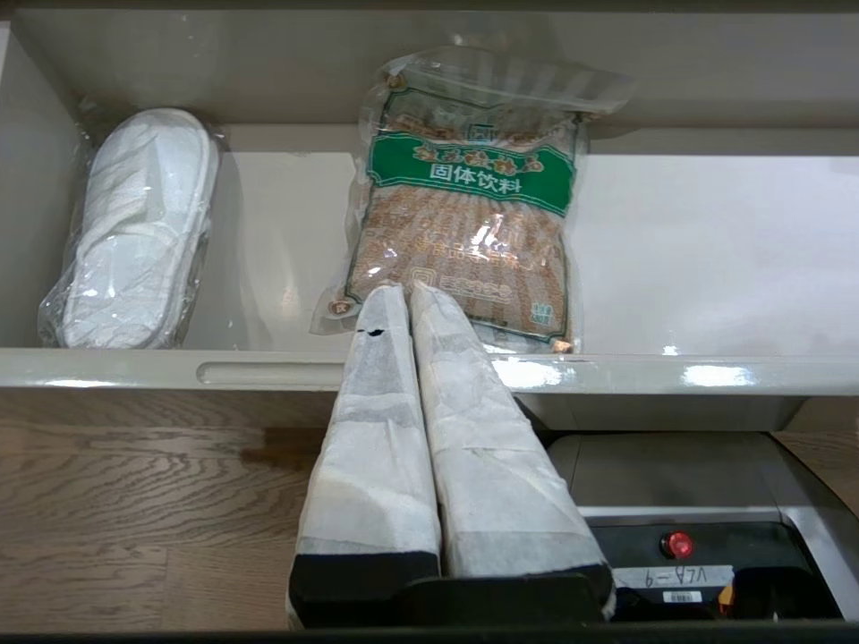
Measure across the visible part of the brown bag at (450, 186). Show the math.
Physical size ≈ 19.1 cm
Opposite edges: (363, 166), (566, 213)
Size in pixels = √((566 − 363)² + (213 − 166)²) = 208 px
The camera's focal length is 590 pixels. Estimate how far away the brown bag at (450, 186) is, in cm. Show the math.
Distance from the camera = focal length × physical size ÷ size in pixels = 590 × 19.1 ÷ 208 = 54.2 cm
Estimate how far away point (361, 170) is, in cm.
56.7
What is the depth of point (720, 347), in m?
0.535
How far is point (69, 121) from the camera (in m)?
0.529
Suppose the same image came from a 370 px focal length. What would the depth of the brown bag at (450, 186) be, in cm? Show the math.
Distance from the camera = focal length × physical size ÷ size in pixels = 370 × 19.1 ÷ 208 = 34.0 cm
